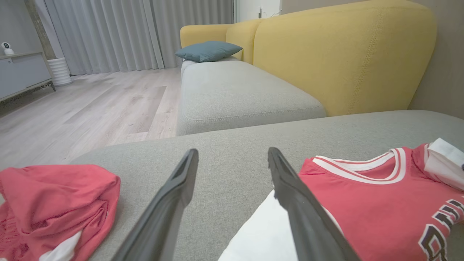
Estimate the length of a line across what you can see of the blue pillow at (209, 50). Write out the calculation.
Physical size: about 65.4 cm
Opposite edges: (175, 54), (242, 48)
Size in the image = sqrt((242 - 175)^2 + (54 - 48)^2) = 67 px
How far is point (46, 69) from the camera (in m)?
2.121
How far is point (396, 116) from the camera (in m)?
0.469
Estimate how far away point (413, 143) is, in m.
0.337
